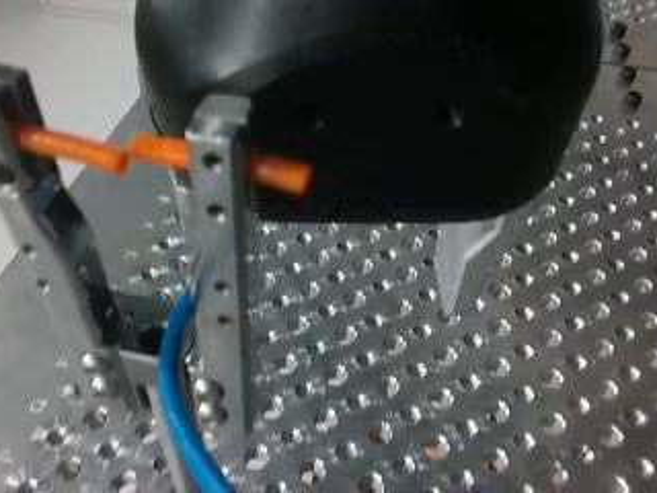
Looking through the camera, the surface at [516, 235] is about 29.4 cm away.
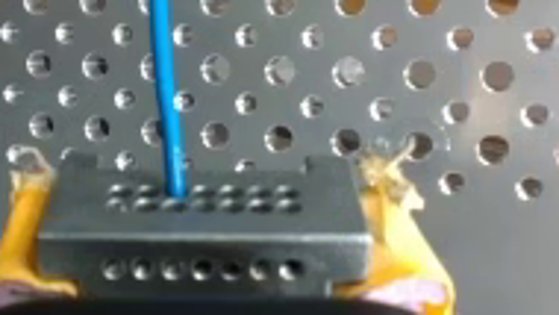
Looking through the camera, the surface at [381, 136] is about 25.7 cm away.
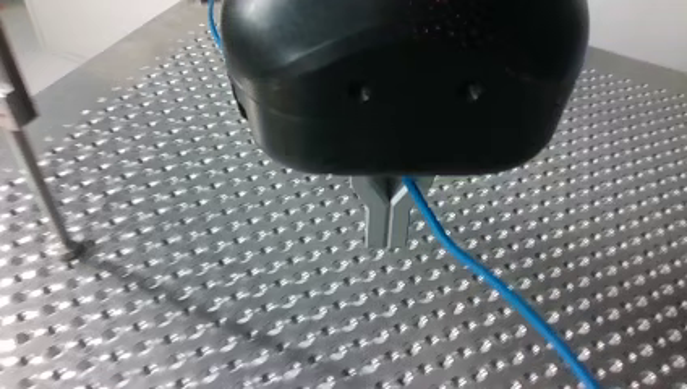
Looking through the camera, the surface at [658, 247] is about 38.4 cm away.
